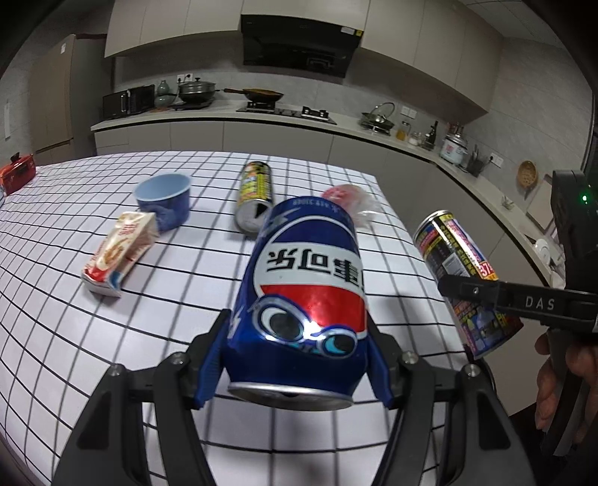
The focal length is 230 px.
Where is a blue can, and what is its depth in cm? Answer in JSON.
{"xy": [295, 351], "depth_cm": 7.3}
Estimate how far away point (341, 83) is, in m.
1.537
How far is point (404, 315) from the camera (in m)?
0.223
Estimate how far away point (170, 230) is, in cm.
26.4
